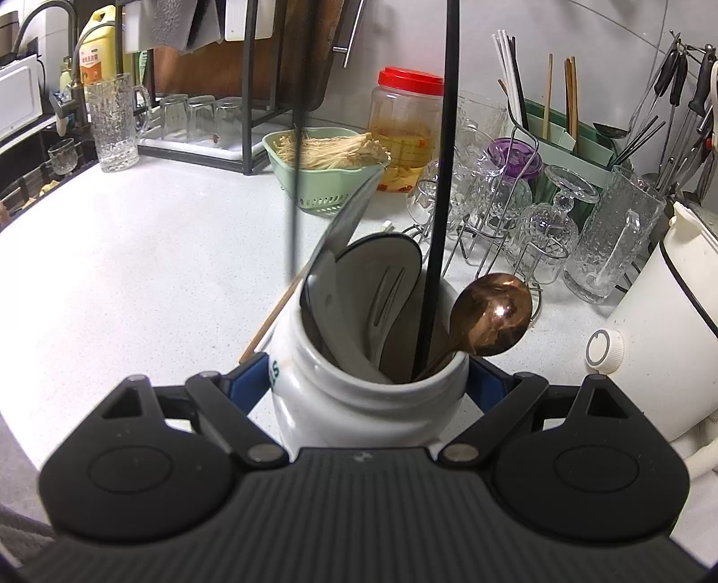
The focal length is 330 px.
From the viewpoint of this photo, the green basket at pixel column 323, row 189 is 35.6 cm away.
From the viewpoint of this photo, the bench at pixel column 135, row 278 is 26.8 cm away.
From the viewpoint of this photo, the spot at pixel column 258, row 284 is 29.0 cm away.
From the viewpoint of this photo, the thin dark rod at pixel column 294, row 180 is 34.3 cm away.
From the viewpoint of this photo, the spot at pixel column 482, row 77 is 40.1 cm away.
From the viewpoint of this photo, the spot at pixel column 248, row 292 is 28.2 cm away.
